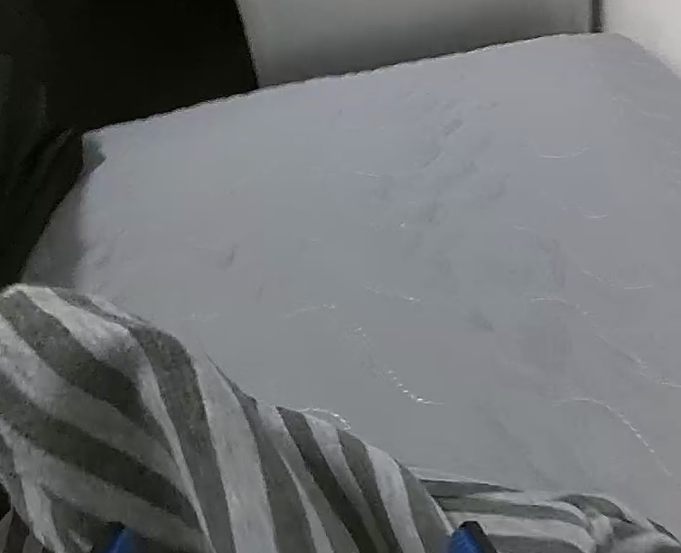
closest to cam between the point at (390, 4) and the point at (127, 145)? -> The point at (127, 145).
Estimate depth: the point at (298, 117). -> 554 mm.
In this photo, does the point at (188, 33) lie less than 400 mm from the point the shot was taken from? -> No.
